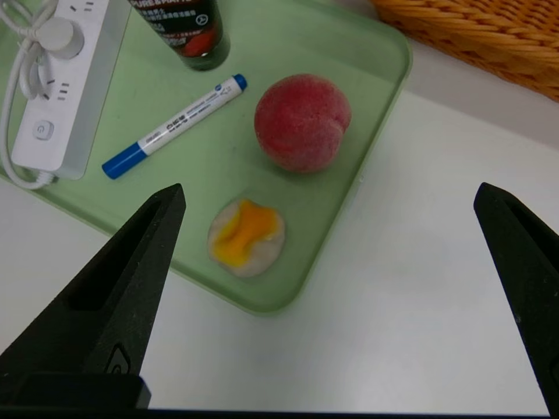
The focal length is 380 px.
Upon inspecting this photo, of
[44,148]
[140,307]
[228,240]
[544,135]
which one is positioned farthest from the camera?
[44,148]

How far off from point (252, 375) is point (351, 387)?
0.079 metres

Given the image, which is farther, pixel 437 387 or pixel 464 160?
pixel 464 160

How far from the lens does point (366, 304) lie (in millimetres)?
297

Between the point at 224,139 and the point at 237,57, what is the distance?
0.079m

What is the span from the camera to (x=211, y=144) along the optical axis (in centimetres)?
33.7

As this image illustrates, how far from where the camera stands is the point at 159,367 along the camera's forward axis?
0.312m

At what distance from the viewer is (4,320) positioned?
0.338 m

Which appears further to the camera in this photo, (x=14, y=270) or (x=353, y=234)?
(x=14, y=270)

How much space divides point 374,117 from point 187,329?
237 mm

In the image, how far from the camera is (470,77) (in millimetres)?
317

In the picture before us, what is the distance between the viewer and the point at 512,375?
274mm

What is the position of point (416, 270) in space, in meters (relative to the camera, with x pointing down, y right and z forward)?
(0.049, 0.109, 0.297)

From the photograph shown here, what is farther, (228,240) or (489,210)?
(228,240)

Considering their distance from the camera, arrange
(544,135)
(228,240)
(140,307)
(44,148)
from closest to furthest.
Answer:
(140,307)
(228,240)
(544,135)
(44,148)

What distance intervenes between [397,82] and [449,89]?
0.148 feet

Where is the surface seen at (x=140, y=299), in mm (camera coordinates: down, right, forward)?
(20, -31, 86)

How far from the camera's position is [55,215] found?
348 mm

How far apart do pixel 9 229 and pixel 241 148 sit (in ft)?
0.740

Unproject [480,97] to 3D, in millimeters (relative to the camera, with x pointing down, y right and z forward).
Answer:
(-96, 171, 313)

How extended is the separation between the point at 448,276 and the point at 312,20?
254mm

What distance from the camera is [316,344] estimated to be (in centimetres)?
29.8

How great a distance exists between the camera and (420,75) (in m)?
0.324
